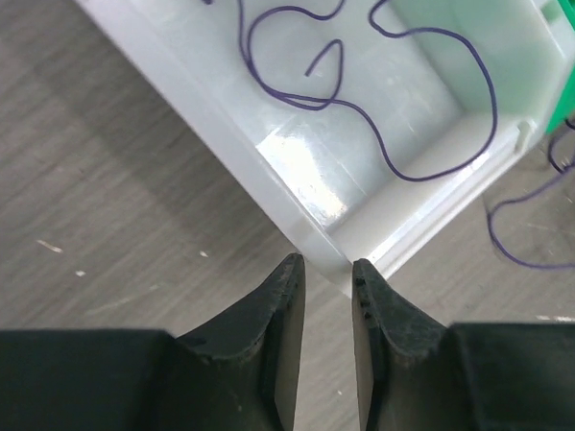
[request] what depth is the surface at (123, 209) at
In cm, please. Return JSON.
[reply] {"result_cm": 20.0}
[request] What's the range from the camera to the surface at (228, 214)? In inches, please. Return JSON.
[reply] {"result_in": 8.1}
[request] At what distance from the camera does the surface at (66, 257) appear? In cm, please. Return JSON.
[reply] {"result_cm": 20.1}
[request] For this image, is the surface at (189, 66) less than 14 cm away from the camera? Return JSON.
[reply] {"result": false}
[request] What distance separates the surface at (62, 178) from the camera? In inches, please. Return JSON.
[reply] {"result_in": 7.7}
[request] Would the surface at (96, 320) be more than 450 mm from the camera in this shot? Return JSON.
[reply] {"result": false}
